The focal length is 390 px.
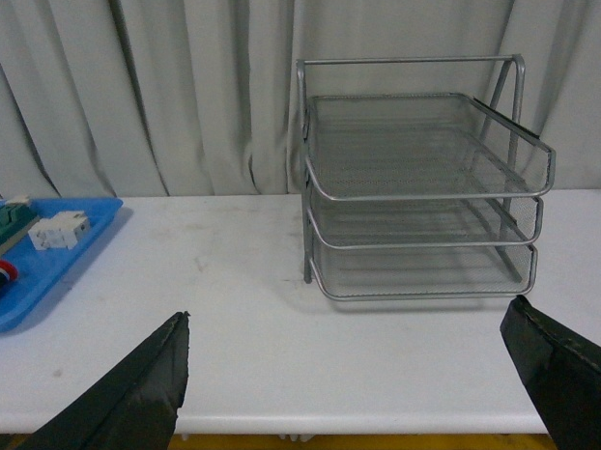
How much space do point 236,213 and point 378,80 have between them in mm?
339

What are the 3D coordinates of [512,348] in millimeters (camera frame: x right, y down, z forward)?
(55, 32, 98)

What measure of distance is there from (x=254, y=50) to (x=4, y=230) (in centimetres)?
49.4

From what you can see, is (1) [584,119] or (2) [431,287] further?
(1) [584,119]

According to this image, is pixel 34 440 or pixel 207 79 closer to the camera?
pixel 34 440

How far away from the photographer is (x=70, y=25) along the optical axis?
22.60 inches

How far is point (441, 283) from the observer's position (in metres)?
0.516

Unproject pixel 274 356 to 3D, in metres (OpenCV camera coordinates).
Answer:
(-0.028, 0.144, 0.420)

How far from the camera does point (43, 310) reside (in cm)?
49.5

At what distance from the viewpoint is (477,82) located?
2.066ft

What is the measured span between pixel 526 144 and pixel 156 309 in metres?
0.511

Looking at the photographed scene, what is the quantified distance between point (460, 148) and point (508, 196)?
0.323m

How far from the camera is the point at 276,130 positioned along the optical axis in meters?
0.666

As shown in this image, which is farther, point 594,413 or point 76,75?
point 76,75

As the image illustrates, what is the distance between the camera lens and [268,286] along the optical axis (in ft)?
1.721

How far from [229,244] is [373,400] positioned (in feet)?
1.108

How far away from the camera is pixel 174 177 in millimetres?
746

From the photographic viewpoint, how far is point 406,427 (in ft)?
1.134

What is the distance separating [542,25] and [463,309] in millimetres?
459

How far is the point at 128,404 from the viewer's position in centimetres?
7.0

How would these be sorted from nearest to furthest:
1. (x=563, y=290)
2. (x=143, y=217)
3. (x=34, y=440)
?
(x=34, y=440), (x=563, y=290), (x=143, y=217)

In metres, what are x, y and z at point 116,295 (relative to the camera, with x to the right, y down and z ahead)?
(-0.249, 0.096, 0.517)

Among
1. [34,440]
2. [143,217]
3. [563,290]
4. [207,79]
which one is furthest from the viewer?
[143,217]
